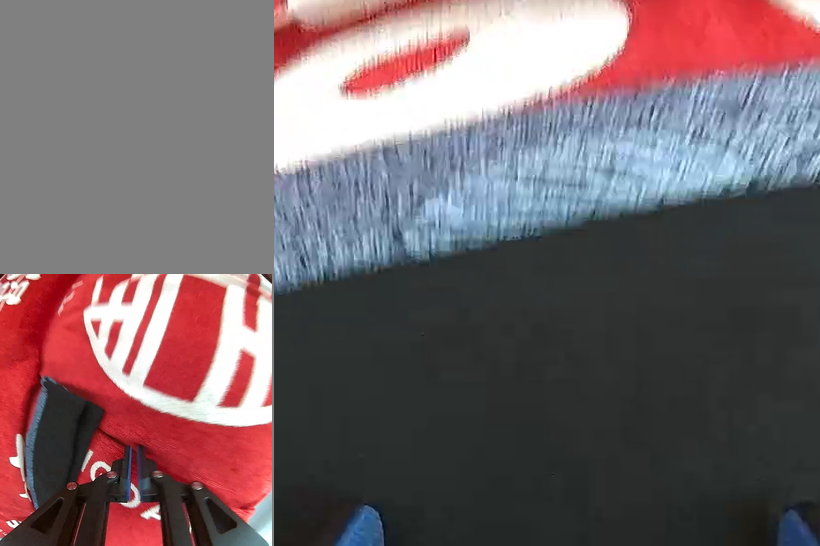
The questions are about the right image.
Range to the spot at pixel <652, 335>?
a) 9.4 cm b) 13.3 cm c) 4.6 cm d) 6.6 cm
b)
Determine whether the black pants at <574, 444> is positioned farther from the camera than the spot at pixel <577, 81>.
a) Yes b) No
b)
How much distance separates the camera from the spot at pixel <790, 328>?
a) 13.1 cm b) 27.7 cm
a)
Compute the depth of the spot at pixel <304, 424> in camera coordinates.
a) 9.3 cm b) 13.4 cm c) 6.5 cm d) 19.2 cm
b)
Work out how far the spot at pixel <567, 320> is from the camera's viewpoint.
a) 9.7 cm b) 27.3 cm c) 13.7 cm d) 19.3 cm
c)
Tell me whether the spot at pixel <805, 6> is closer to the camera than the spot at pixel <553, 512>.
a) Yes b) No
b)
